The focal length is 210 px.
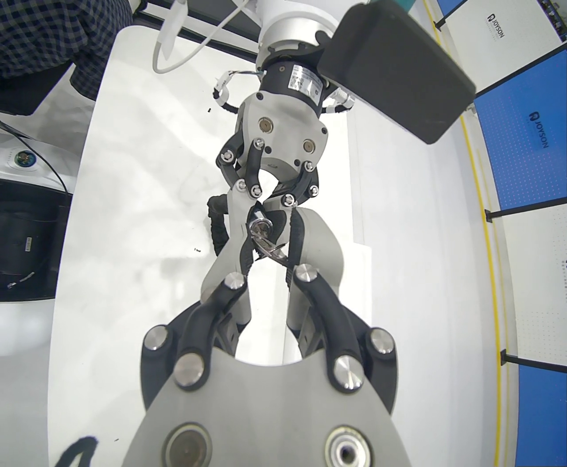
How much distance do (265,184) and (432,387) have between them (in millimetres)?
1974

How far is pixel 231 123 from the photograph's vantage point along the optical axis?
1.562 feet

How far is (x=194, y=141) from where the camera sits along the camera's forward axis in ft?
1.423

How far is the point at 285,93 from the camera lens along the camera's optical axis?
0.161 meters

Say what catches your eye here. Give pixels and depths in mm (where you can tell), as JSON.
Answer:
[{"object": "key", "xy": [266, 248]}, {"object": "lock", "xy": [258, 227], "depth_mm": 162}]

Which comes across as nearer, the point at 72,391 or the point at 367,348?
the point at 367,348

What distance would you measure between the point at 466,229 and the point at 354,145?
1.555 metres

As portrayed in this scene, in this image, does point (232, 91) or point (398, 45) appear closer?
point (398, 45)

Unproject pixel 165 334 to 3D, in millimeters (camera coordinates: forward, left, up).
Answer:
(64, 35, -34)

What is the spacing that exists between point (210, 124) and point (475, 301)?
8.713ft

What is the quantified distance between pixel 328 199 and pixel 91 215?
49.1 cm

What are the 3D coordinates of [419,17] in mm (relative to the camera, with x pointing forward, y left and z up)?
(2627, -1970, 2907)

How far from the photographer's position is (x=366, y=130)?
5.399ft

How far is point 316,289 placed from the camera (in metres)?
0.078

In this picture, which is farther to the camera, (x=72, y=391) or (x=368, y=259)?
(x=368, y=259)

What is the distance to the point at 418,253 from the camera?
5.359ft

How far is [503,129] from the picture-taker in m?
2.189
